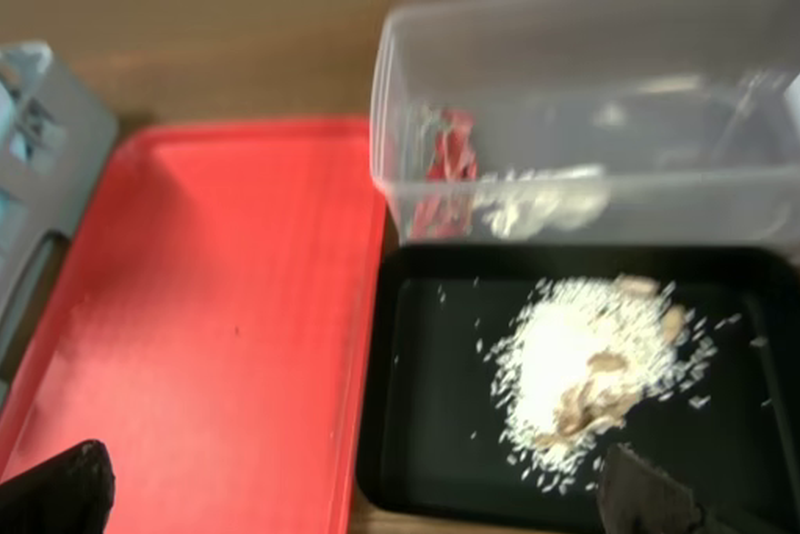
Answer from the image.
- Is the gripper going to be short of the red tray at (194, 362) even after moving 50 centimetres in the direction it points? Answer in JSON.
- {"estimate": false}
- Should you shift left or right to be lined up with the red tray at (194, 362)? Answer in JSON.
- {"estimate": "left"}
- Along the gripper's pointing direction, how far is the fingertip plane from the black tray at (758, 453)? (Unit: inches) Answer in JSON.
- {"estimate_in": 6.5}
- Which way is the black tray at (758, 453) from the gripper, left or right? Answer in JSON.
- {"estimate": "right"}
